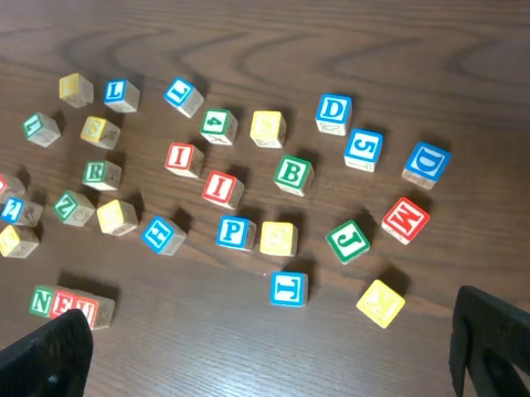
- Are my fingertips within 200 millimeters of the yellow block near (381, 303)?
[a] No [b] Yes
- a
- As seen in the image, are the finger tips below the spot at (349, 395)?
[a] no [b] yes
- a
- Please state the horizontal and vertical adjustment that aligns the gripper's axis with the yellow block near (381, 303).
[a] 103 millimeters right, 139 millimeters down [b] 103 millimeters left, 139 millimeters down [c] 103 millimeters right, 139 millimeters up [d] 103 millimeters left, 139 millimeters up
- a
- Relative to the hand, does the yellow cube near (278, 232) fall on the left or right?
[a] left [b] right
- b
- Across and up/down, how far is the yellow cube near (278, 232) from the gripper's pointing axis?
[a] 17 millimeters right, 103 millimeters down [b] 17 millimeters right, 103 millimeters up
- a
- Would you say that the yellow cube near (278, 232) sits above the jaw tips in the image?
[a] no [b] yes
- b
